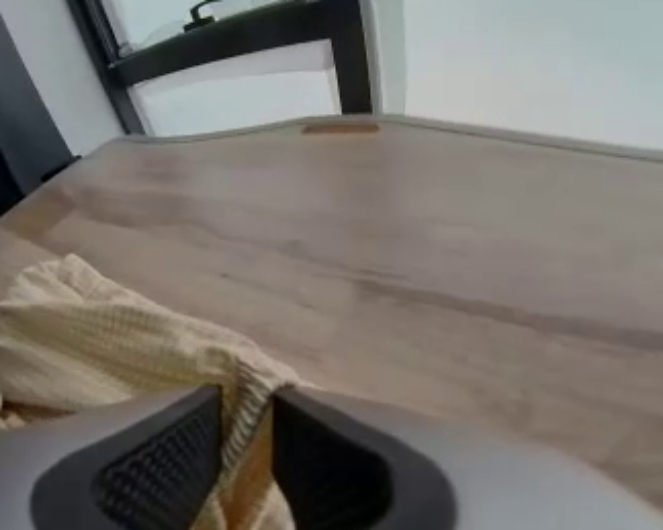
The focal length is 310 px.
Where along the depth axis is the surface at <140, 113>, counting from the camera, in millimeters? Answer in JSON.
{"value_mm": 975}
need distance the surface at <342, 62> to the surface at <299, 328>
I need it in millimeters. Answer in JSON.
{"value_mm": 647}
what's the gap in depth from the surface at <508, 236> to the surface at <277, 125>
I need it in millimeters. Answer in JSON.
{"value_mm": 243}
